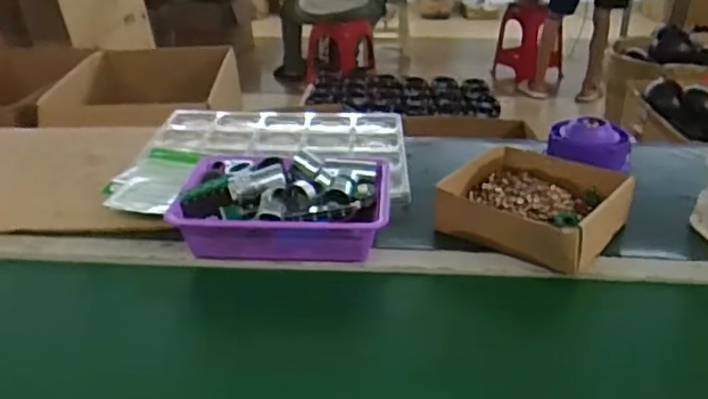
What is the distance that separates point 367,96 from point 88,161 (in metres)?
1.819

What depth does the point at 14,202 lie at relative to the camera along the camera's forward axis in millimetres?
983

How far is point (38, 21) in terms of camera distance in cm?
213.8

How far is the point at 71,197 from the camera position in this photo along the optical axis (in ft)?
3.285

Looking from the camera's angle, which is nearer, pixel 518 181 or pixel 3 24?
pixel 518 181

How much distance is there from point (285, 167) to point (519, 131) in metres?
1.107

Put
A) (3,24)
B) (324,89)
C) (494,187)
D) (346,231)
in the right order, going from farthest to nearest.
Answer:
(324,89)
(3,24)
(494,187)
(346,231)

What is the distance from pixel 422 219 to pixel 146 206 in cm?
39.0

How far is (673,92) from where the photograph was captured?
161.3cm

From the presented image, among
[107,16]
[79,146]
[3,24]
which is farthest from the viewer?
[107,16]

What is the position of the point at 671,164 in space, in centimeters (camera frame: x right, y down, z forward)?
(49.3, -5.4, 101.8)

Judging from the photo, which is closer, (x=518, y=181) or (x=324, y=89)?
(x=518, y=181)

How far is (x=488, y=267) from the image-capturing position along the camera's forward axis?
824 millimetres

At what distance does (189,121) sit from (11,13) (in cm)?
125.1

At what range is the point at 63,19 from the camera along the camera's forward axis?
2.195 metres

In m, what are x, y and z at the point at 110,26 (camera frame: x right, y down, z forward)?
(-0.920, -0.653, 2.478)

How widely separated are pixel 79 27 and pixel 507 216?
1945 millimetres

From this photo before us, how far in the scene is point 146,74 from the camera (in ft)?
6.648

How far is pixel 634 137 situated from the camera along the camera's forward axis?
1.593 meters

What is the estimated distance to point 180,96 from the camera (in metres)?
2.065

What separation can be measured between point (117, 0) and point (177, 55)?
0.808 m

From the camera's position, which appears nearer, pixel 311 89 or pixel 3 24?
pixel 3 24

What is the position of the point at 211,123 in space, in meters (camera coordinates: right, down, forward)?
(-0.265, -0.140, 1.214)
